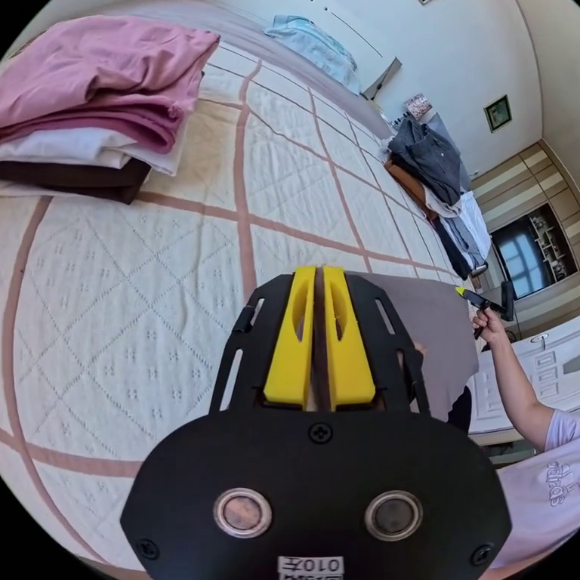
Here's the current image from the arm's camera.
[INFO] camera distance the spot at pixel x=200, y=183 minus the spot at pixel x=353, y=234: -5.0 inches
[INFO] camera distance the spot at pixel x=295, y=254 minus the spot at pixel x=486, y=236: -18.9 inches
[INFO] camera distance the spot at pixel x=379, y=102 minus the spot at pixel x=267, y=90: 47.4 inches
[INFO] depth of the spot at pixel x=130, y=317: 4.8 inches
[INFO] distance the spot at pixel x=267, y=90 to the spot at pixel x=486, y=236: 42.7 inches
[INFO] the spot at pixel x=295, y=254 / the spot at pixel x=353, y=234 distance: 5.4 inches
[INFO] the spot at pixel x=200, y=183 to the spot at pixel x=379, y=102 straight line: 99.4 inches
